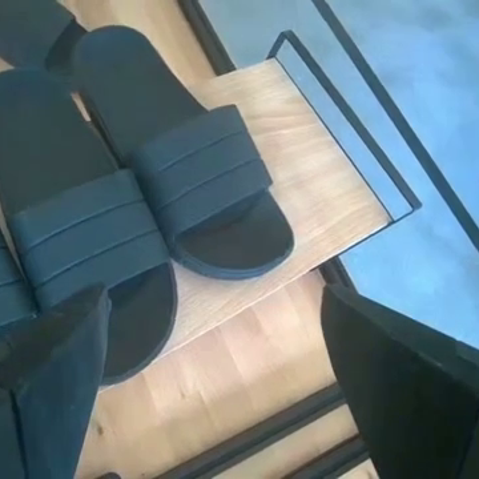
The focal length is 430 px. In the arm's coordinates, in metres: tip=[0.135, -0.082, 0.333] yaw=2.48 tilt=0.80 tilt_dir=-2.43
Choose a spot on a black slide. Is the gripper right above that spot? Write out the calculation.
Black slide: at (88, 240)
Spot straight below the gripper: (122, 399)
Error right in the image ≈ -0.038 m
Error up in the image ≈ 0.067 m
Image right, in the arm's axes = (cos(yaw), sin(yaw)) = (cos(2.48), sin(2.48)) = (-0.789, 0.614)
Image up, in the arm's axes = (-sin(yaw), cos(yaw)) = (-0.614, -0.789)
Move = error right × image right + error up × image up = -0.038 × (-0.789, 0.614) + 0.067 × (-0.614, -0.789) = (-0.011, -0.076) m
Goal = tip + move = (0.135, -0.082) + (-0.011, -0.076) = (0.124, -0.158) m
Length of the move = √((-0.011)² + (-0.076)²) = 0.077 m
Lined up (within 0.02 m)? 0.077 ≥ 0.02, so no
